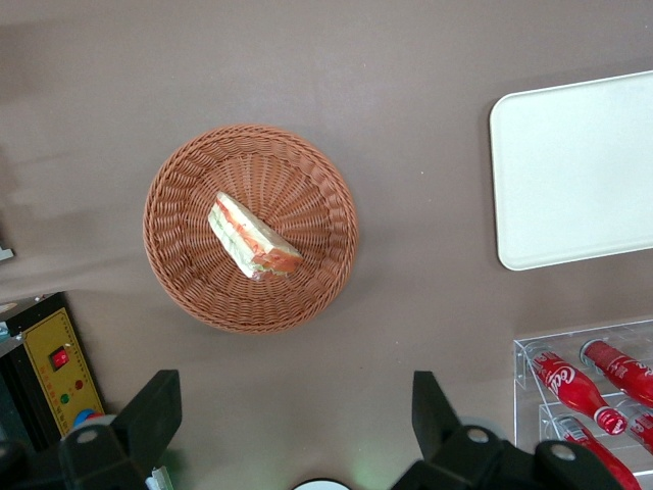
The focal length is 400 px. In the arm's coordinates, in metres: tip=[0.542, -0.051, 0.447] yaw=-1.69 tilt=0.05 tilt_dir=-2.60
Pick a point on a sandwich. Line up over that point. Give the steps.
Sandwich: at (253, 238)
Going straight down, the gripper lands at: (310, 226)
Offset right in the image ~ -0.071 m
Offset up in the image ~ 0.001 m
Image right, in the arm's axes = (cos(yaw), sin(yaw)) = (cos(-1.69), sin(-1.69)) = (-0.119, -0.993)
Image up, in the arm's axes = (-sin(yaw), cos(yaw)) = (0.993, -0.119)
Move = offset right * image right + offset up * image up = -0.071 * (-0.119, -0.993) + 0.001 * (0.993, -0.119) = (0.009, 0.070) m
Target = tip + move = (0.542, -0.051) + (0.009, 0.070) = (0.551, 0.019) m
Length of the move = sqrt(0.009**2 + 0.070**2) = 0.071 m
Lined up already (within 0.02 m)? 0.071 >= 0.02, so no
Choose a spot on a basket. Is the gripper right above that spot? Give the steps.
Basket: at (305, 194)
Going straight down, the gripper lands at: (310, 226)
Offset right in the image ~ -0.007 m
Offset up in the image ~ 0.048 m
Image right, in the arm's axes = (cos(yaw), sin(yaw)) = (cos(-1.69), sin(-1.69)) = (-0.119, -0.993)
Image up, in the arm's axes = (-sin(yaw), cos(yaw)) = (0.993, -0.119)
Move = offset right * image right + offset up * image up = -0.007 * (-0.119, -0.993) + 0.048 * (0.993, -0.119) = (0.048, 0.001) m
Target = tip + move = (0.542, -0.051) + (0.048, 0.001) = (0.590, -0.050) m
Length of the move = sqrt(0.048**2 + 0.001**2) = 0.048 m
Lined up (within 0.02 m)? 0.048 >= 0.02, so no
